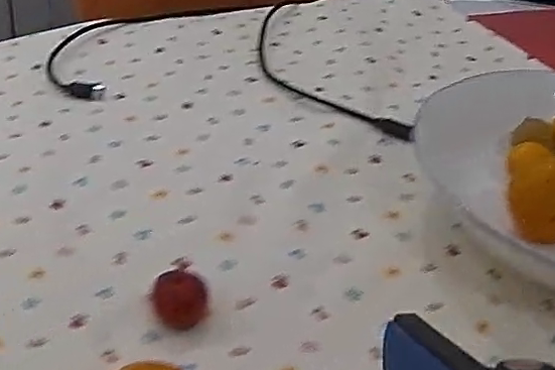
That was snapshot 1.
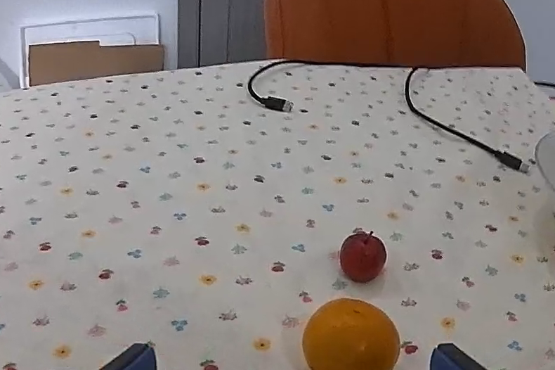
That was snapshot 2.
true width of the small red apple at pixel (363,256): 2.5 centimetres
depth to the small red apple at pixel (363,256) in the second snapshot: 26.2 centimetres
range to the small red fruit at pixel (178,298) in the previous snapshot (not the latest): 30.1 centimetres
